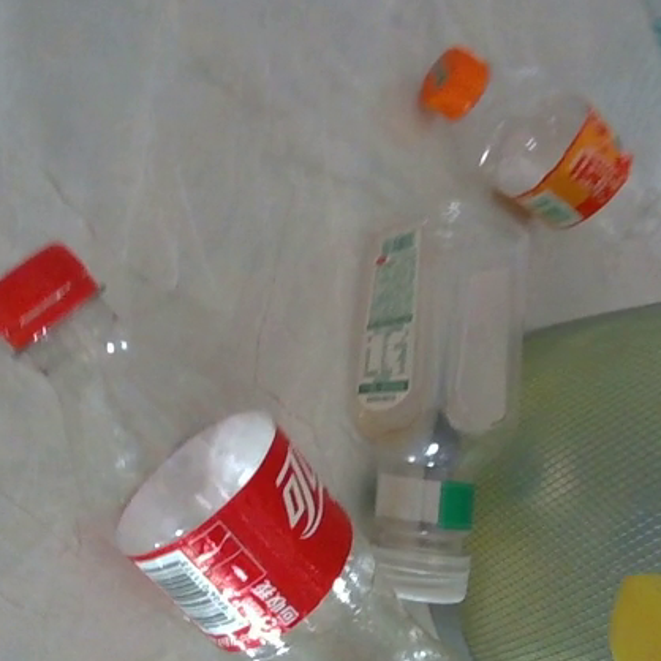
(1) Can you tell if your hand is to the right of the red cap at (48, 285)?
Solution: Yes
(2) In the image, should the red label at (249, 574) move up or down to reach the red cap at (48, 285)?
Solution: Up
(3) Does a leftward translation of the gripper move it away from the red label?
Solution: No
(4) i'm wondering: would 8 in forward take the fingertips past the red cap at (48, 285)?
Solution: Yes
